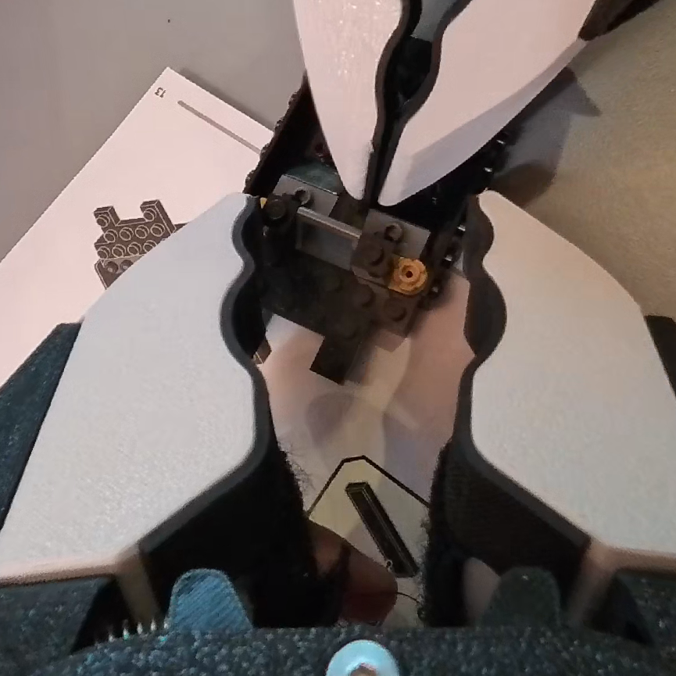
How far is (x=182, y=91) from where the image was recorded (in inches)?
6.88

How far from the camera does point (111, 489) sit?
7.4 cm

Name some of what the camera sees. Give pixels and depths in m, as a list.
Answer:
- gold stud (407, 276): 0.141 m
- open instruction booklet (70, 273): 0.170 m

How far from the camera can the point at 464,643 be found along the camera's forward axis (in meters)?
0.056

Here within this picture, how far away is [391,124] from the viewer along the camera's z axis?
0.128 m

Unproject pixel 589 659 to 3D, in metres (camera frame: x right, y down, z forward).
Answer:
(0.021, 0.025, 0.055)

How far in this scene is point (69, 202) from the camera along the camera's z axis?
17.4cm

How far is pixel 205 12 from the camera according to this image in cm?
17.9

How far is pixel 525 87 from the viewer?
11.5cm

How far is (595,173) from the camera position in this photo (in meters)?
0.150
